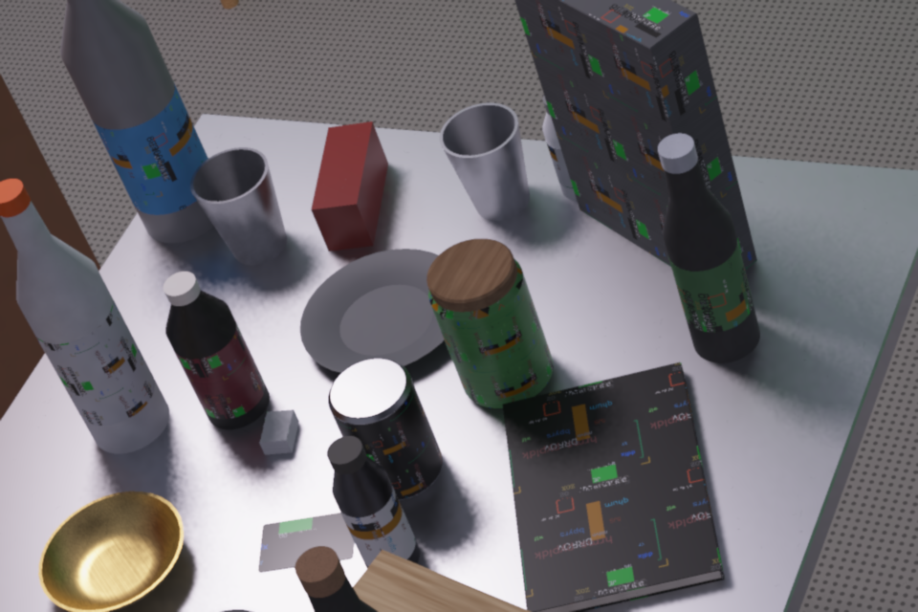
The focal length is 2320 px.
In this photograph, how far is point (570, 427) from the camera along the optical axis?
6.588 feet

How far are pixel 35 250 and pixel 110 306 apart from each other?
0.097m

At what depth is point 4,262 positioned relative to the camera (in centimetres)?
263.3

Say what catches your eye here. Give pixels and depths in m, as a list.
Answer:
- box [629, 107]: 1.995 m

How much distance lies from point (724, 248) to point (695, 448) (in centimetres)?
17.0

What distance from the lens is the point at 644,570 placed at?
6.160 ft

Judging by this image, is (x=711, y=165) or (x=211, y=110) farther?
(x=211, y=110)

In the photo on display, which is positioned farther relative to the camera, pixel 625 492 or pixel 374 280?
pixel 374 280

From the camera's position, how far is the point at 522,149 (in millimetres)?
2215

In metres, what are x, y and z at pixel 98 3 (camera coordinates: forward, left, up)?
(2.174, 0.338, 0.283)

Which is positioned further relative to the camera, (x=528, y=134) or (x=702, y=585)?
(x=528, y=134)

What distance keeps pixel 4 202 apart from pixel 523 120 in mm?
1513

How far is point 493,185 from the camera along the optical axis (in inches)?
86.65

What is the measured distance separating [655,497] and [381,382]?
25.1 centimetres

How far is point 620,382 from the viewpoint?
2.031m

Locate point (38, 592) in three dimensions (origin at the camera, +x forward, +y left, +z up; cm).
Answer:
(205.6, 37.2, -25.4)

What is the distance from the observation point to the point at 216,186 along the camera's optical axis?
228.3 centimetres

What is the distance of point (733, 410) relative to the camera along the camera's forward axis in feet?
6.532
